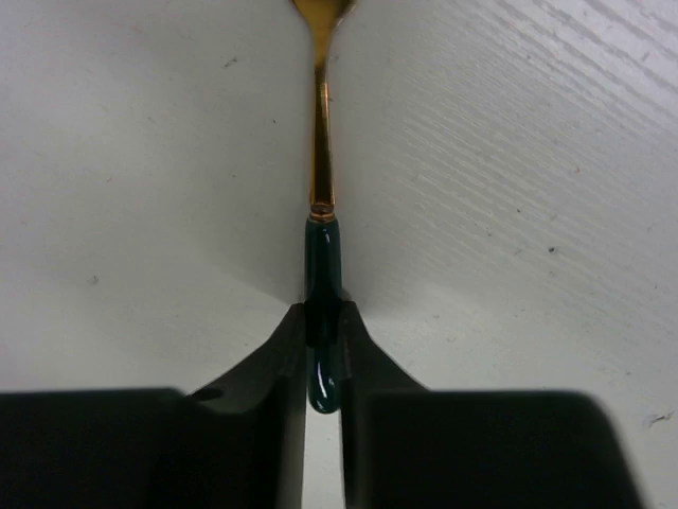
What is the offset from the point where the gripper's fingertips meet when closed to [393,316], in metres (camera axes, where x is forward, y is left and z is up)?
(0.000, -0.024, -0.002)

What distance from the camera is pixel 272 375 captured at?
0.083 m

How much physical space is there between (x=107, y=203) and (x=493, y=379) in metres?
0.153

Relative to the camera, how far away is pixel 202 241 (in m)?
0.144

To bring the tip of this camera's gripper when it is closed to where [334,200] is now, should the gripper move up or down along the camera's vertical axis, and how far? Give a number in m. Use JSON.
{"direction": "up", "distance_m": 0.037}

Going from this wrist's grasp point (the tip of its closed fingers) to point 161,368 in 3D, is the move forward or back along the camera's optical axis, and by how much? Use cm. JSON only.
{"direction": "forward", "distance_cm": 2.9}

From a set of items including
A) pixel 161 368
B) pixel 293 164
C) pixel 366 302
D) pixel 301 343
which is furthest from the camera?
pixel 161 368

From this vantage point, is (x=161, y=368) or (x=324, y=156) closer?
(x=324, y=156)

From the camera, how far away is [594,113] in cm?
11.0

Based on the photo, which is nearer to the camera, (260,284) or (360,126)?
(360,126)

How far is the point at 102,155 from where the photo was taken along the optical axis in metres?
0.133

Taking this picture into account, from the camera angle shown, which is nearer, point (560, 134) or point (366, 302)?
point (560, 134)

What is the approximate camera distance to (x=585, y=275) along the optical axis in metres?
0.132

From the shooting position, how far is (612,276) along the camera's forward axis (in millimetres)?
131

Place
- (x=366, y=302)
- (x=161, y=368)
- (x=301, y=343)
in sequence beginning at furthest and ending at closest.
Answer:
1. (x=161, y=368)
2. (x=366, y=302)
3. (x=301, y=343)

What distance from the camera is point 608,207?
0.121m

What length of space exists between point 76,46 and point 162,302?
0.088 m

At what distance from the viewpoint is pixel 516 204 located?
4.89 inches

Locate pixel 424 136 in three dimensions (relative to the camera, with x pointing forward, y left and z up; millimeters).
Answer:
(118, -23, 34)

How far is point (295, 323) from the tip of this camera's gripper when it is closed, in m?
0.031

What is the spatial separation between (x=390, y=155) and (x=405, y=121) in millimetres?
10

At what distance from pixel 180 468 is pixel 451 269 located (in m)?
0.115

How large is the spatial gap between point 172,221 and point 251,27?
0.067 m

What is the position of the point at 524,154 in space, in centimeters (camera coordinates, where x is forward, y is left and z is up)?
(11.7, -5.2, 2.9)

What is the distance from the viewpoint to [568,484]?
0.029 meters

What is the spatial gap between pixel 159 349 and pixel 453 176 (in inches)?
5.28

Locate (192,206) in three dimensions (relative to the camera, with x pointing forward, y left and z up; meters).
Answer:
(0.138, 0.049, 0.017)
